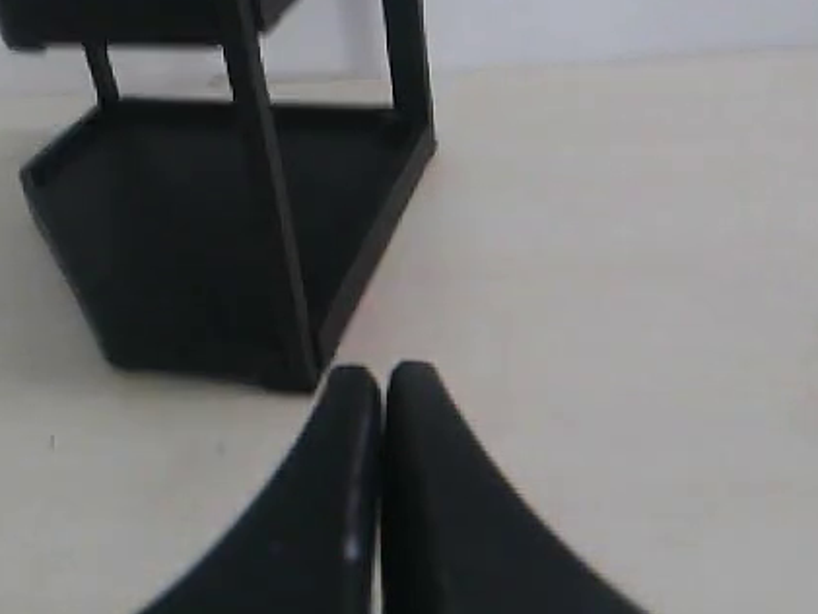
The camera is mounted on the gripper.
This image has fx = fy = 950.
The approach-axis offset between the TCP and the rack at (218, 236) is 37 cm.
The left-right offset of the rack with respect to the end effector is 9 cm left.
